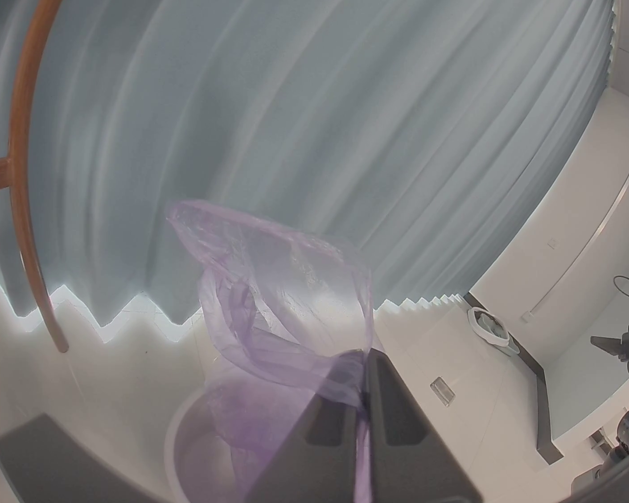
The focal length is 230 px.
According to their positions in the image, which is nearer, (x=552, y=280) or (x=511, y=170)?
(x=511, y=170)

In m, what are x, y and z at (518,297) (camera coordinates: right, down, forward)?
(1.791, 0.458, 1.547)

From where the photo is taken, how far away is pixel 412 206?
65.8cm

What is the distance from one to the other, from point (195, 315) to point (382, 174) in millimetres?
632

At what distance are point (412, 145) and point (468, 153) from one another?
0.245 meters

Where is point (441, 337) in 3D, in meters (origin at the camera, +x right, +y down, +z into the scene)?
(0.728, 0.522, 1.181)

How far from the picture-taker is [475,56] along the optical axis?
1.192 feet

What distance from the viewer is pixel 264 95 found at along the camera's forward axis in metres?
0.277

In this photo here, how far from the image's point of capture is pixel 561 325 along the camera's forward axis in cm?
123.4

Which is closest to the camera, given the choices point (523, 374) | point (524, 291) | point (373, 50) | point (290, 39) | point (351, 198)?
point (290, 39)

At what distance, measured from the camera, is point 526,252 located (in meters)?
1.499

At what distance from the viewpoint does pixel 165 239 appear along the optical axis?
0.433 meters

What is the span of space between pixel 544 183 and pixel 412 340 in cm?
158.8

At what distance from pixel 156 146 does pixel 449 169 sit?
72.3 centimetres

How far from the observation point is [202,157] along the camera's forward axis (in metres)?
0.341

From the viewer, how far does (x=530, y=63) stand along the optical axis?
38.8cm

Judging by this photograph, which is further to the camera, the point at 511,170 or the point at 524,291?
the point at 524,291

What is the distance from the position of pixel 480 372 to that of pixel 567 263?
4.310 feet

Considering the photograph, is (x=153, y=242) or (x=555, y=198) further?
(x=555, y=198)

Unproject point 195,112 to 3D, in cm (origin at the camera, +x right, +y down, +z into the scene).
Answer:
(-19.7, -21.4, 31.6)

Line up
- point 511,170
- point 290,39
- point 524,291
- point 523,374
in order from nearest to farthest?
point 290,39, point 511,170, point 523,374, point 524,291

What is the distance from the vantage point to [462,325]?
4.736ft

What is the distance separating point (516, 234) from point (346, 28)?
2163 millimetres
